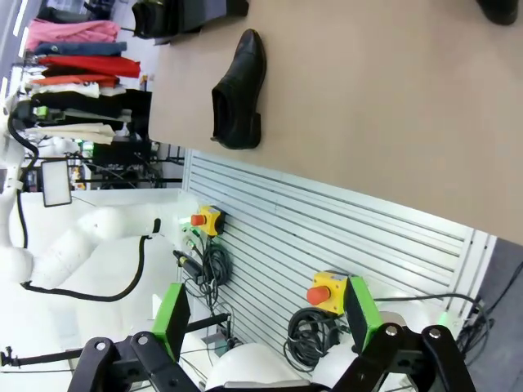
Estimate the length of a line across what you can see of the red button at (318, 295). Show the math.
Actual size ≈ 4.8 cm
Opposite edges: (306, 297), (329, 294)
Apparent size = √((329 − 306)² + (297 − 294)²) = 23 px
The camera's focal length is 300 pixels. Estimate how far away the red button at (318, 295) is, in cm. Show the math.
Distance = focal length × actual size ÷ apparent size = 300 × 4.8 ÷ 23 = 62.6 cm
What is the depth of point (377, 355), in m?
0.096
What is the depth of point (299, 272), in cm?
74.6
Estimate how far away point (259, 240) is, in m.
0.852
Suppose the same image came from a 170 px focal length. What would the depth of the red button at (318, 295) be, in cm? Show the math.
Distance = focal length × actual size ÷ apparent size = 170 × 4.8 ÷ 23 = 35.5 cm
